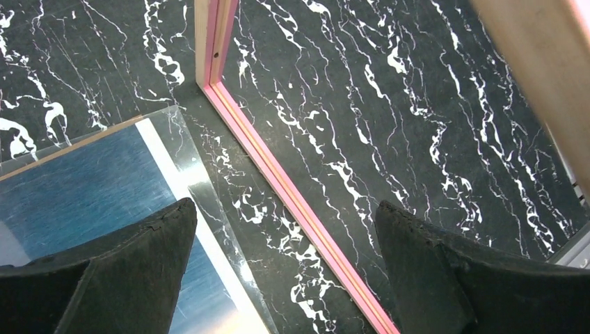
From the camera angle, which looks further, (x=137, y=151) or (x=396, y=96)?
(x=396, y=96)

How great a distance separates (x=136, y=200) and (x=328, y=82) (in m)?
0.28

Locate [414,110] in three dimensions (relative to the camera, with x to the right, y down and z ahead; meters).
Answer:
(0.187, -0.089, 0.450)

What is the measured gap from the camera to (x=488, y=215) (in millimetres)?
478

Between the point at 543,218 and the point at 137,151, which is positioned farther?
the point at 543,218

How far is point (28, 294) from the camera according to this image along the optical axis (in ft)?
0.18

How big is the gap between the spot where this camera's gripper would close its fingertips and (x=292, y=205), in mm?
228

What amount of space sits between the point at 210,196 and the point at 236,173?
0.134 feet

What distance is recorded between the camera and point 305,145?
0.40 m

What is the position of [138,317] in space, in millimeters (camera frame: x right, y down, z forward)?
(-47, 46, 93)

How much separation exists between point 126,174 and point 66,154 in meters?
0.06

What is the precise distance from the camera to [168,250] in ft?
0.38

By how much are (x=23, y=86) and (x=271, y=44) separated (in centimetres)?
27.6

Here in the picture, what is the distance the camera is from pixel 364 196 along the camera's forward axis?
41.5cm

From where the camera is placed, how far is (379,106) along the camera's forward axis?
43.2 cm

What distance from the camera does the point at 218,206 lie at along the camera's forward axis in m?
0.35

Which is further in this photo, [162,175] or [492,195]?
[492,195]

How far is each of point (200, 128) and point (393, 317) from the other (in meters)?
0.36

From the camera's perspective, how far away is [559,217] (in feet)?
1.73

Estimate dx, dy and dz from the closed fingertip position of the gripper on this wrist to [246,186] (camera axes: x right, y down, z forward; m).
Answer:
(-0.050, 0.002, 0.219)

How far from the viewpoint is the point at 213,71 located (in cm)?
31.6

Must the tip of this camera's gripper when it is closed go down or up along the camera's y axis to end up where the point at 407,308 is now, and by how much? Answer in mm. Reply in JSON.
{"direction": "down", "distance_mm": 33}

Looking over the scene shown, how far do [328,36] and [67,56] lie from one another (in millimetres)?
314

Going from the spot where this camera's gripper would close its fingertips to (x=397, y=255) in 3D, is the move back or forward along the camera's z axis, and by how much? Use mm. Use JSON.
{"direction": "back", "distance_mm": 29}

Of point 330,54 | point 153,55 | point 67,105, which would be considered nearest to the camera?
point 67,105

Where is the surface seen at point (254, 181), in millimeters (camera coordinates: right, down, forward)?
(-43, 15, 371)

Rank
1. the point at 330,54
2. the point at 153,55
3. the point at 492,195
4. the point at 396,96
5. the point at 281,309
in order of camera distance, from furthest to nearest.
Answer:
the point at 492,195 → the point at 396,96 → the point at 330,54 → the point at 281,309 → the point at 153,55
